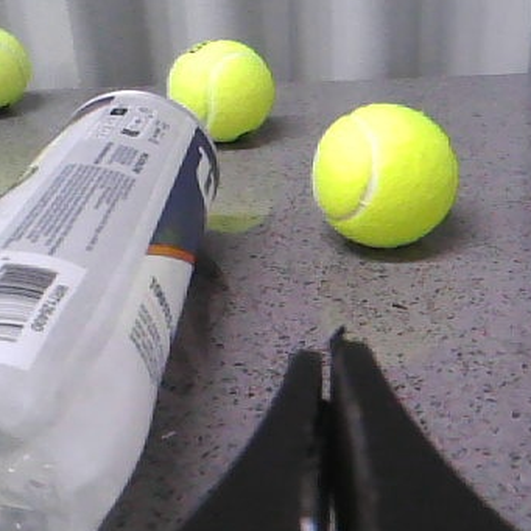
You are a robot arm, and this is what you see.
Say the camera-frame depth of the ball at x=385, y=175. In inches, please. 12.9 inches, roughly.
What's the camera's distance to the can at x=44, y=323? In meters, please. I'd estimate 0.187 meters.
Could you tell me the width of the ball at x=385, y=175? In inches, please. 2.6 inches, roughly.
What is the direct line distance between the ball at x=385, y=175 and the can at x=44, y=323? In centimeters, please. It's about 17.5 centimeters.
